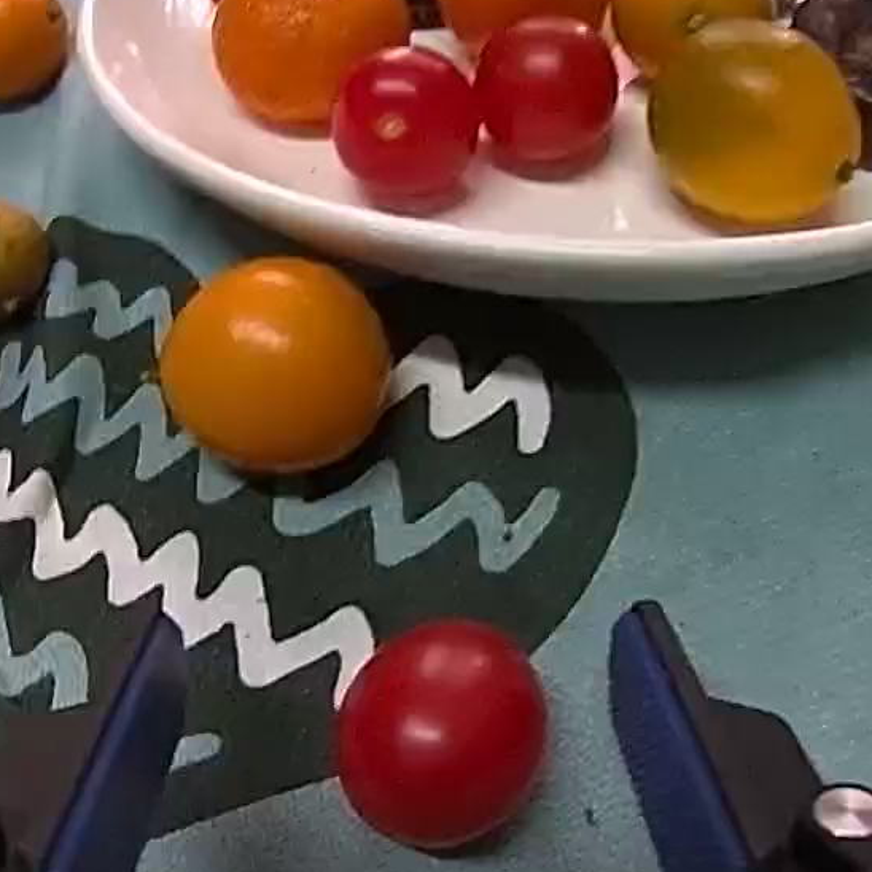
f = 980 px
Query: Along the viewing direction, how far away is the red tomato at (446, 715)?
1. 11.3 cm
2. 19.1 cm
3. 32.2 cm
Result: 1
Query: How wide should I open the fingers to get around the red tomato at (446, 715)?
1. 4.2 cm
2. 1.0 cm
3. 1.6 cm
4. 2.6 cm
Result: 4
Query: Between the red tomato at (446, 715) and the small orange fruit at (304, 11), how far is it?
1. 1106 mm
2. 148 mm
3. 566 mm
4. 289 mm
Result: 2
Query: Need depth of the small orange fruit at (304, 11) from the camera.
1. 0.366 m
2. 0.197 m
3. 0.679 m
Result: 2
